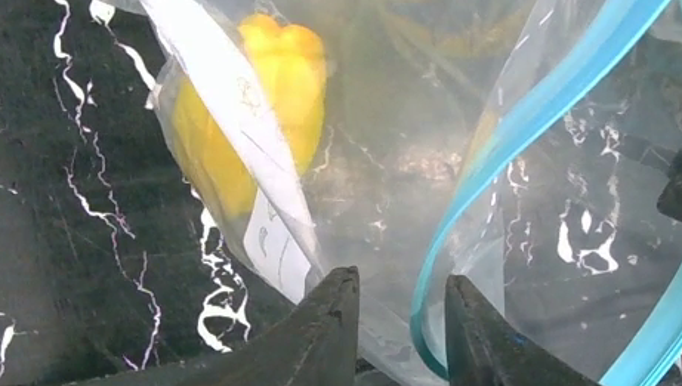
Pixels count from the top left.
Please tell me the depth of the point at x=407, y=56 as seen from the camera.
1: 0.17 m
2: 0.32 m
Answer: 2: 0.32 m
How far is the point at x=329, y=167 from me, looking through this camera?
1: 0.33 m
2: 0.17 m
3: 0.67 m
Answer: 1: 0.33 m
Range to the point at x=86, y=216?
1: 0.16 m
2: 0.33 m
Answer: 2: 0.33 m
